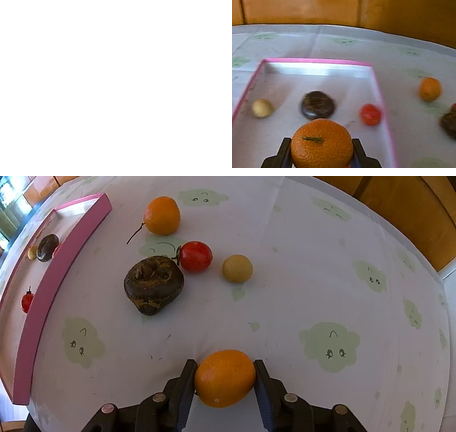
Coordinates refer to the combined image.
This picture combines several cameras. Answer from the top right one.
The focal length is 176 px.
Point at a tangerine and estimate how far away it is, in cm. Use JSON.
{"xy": [322, 148], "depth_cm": 9.4}
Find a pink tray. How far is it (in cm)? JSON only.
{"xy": [382, 103], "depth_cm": 22.3}
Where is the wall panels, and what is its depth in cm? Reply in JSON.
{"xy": [299, 3], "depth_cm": 46.8}
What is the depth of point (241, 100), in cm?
22.0
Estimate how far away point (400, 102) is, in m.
0.270
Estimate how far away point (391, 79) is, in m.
0.313
